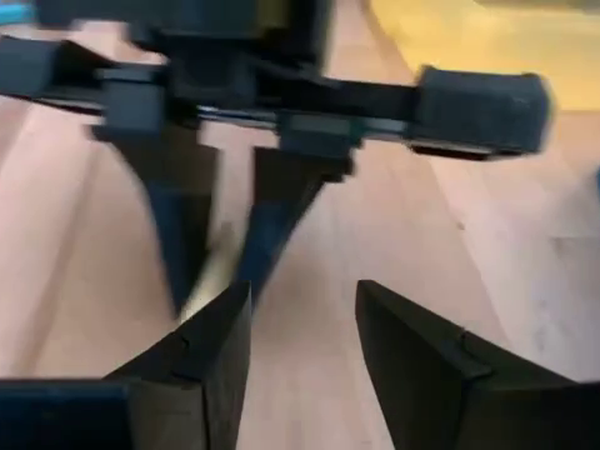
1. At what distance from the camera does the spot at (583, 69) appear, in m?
0.293 metres
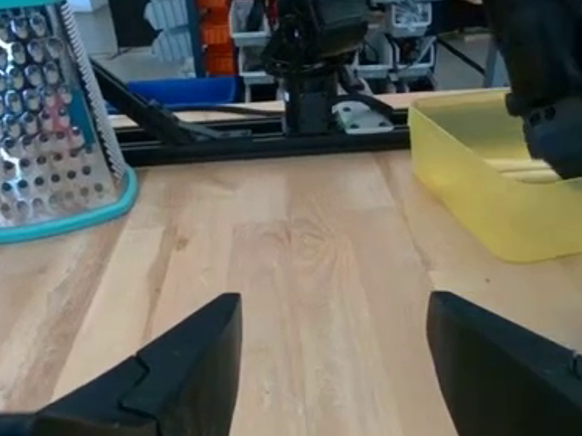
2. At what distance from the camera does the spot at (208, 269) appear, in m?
0.376 metres
